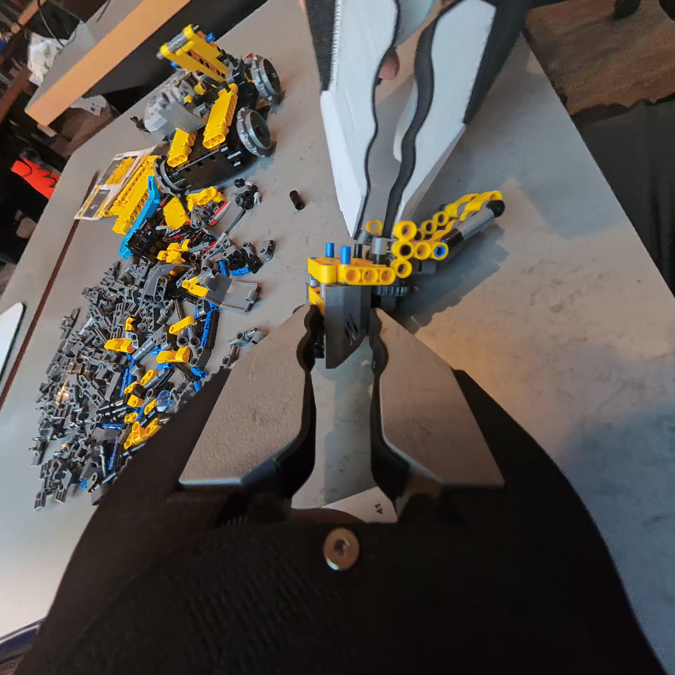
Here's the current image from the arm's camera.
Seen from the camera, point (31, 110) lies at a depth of 591 millimetres.
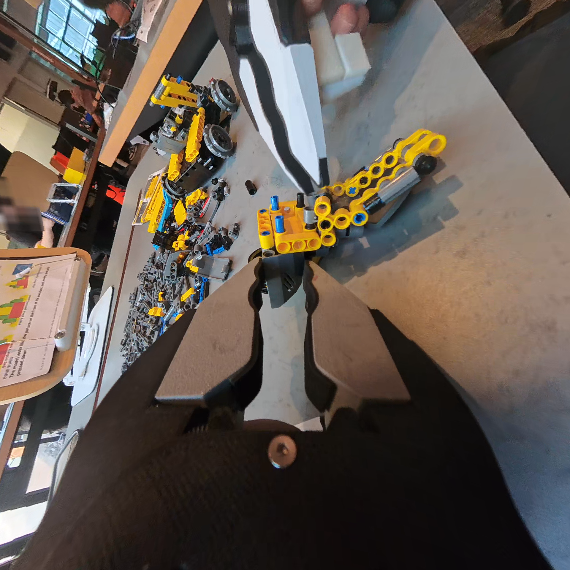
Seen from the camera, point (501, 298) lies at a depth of 98 millimetres.
